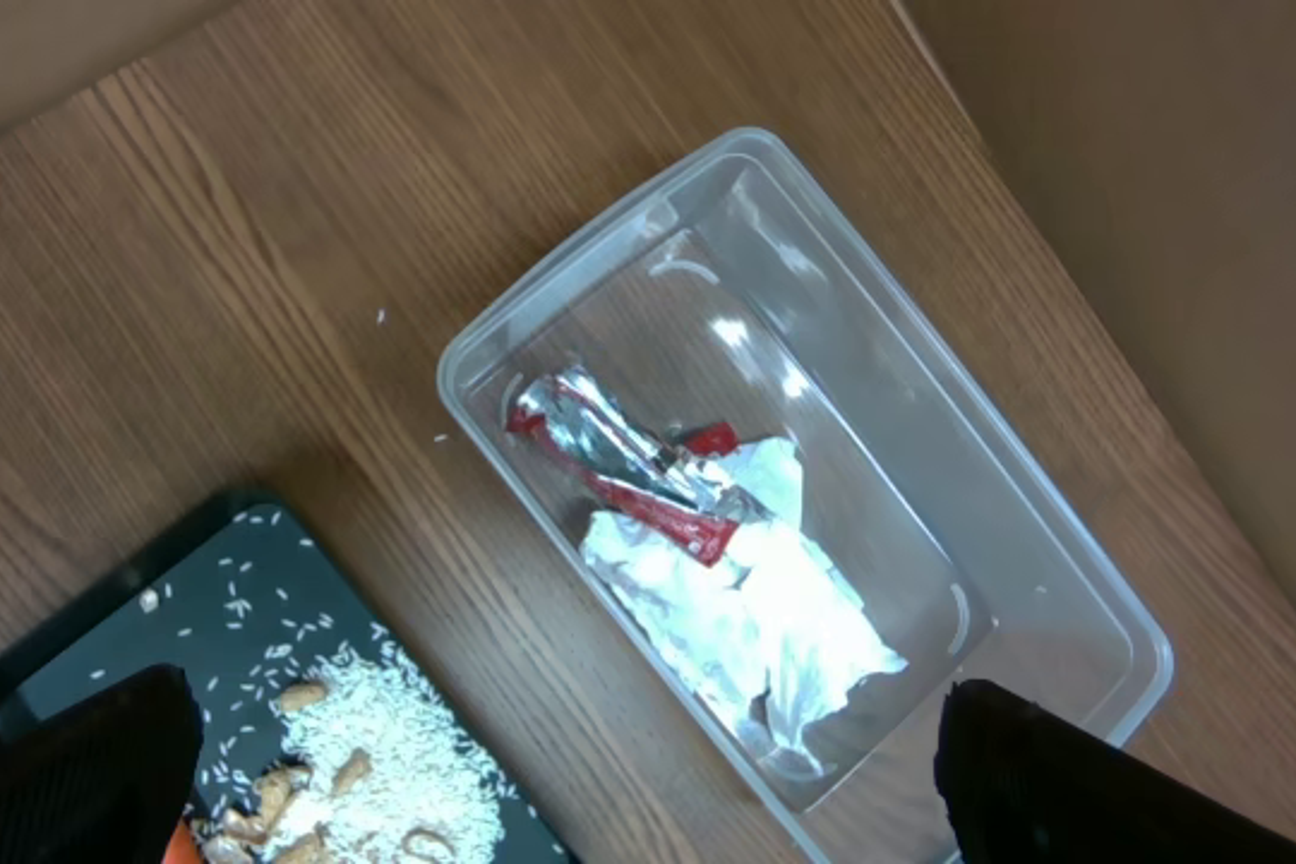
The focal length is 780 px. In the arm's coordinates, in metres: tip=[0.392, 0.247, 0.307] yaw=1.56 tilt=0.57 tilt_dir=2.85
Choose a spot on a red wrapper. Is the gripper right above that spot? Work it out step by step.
Red wrapper: at (630, 469)
Where the gripper would land: (466, 551)
Gap right in the picture ≈ 0.074 m
Gap up in the picture ≈ 0.042 m
Picture right, in the arm's axes = (cos(yaw), sin(yaw)) = (cos(1.56), sin(1.56)) = (0.011, 1.000)
Picture up, in the arm's axes = (-sin(yaw), cos(yaw)) = (-1.000, 0.011)
Move = gap right × picture right + gap up × picture up = 0.074 × (0.011, 1.000) + 0.042 × (-1.000, 0.011) = (-0.041, 0.074) m
New position = tip + move = (0.392, 0.247) + (-0.041, 0.074) = (0.351, 0.321) m
Distance to move = √((-0.041)² + 0.074²) = 0.085 m
Lined up (within 0.02 m)? 0.085 ≥ 0.02, so no
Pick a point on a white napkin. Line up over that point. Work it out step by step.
White napkin: at (762, 613)
Where the gripper would land: (466, 551)
Gap right in the picture ≈ 0.151 m
Gap up in the picture ≈ -0.030 m
Picture right, in the arm's axes = (cos(yaw), sin(yaw)) = (cos(1.56), sin(1.56)) = (0.011, 1.000)
Picture up, in the arm's axes = (-sin(yaw), cos(yaw)) = (-1.000, 0.011)
Move = gap right × picture right + gap up × picture up = 0.151 × (0.011, 1.000) + (-0.030) × (-1.000, 0.011) = (0.032, 0.151) m
New position = tip + move = (0.392, 0.247) + (0.032, 0.151) = (0.424, 0.398) m
Distance to move = √(0.032² + 0.151²) = 0.154 m
Lined up before moving (within 0.02 m)? 0.154 ≥ 0.02, so no
